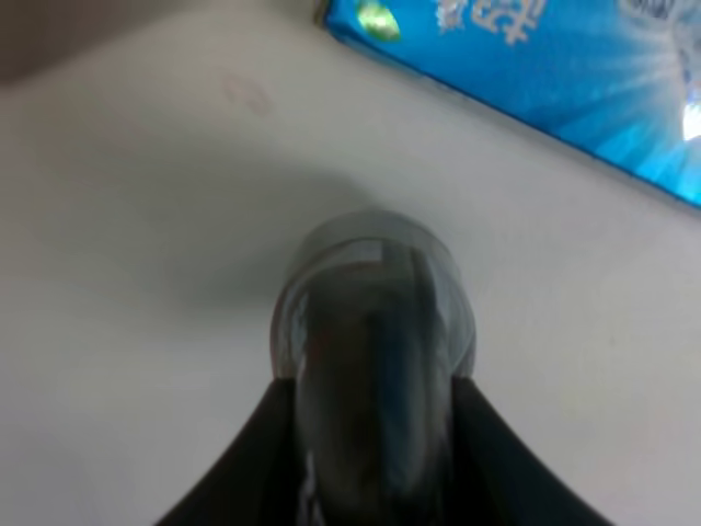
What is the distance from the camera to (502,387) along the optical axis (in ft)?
0.727

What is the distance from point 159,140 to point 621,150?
13.5 centimetres

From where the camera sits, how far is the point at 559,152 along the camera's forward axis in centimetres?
19.8

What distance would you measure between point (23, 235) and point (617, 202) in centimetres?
19.1

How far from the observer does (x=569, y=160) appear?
198 millimetres

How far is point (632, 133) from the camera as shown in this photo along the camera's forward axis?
15.3 cm

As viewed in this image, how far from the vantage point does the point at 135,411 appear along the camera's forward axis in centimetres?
24.1

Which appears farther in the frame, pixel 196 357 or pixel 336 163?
pixel 196 357

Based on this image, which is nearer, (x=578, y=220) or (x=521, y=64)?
(x=521, y=64)

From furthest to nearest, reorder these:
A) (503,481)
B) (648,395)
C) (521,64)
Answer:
(648,395), (521,64), (503,481)

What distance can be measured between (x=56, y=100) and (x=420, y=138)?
114 mm

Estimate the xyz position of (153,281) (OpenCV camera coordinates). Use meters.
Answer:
(-0.067, 0.006, 0.226)

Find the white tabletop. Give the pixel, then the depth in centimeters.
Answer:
(131,275), 22.6 centimeters

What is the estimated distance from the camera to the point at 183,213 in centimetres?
21.7

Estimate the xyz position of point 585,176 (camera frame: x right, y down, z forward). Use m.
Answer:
(0.069, -0.025, 0.199)

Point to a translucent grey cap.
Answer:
(372, 306)

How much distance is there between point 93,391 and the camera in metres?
0.241

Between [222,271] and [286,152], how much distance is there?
0.046 m

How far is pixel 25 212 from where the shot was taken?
0.733ft
